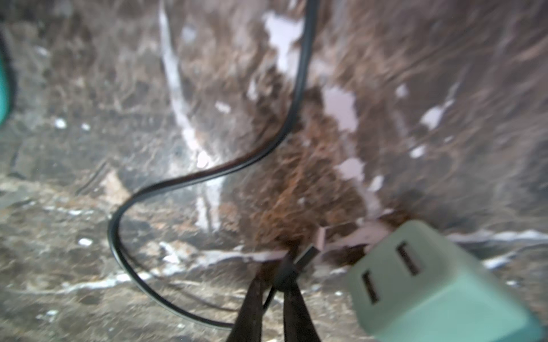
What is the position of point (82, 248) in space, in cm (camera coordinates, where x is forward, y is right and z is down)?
(9.0, -8.9, 3.1)

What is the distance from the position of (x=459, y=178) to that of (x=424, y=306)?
43 mm

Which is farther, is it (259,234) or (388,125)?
(259,234)

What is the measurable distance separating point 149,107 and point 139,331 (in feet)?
0.44

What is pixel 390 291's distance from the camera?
6.7 centimetres

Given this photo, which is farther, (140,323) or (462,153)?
(140,323)

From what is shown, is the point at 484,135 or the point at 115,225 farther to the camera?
the point at 115,225

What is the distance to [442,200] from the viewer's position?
0.07m

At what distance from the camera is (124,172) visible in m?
0.07

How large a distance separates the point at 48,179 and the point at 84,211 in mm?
16

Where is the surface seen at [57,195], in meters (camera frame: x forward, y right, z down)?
(0.077, -0.086, 0.007)

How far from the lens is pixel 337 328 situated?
0.11 metres

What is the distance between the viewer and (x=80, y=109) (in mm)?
62

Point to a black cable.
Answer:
(207, 174)

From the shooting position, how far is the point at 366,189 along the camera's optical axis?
71mm

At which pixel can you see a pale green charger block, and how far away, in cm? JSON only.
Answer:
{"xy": [429, 284], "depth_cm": 6.0}

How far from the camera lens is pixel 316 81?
56mm

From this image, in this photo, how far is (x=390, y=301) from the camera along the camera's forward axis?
0.216 ft

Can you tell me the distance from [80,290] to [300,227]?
0.408 ft
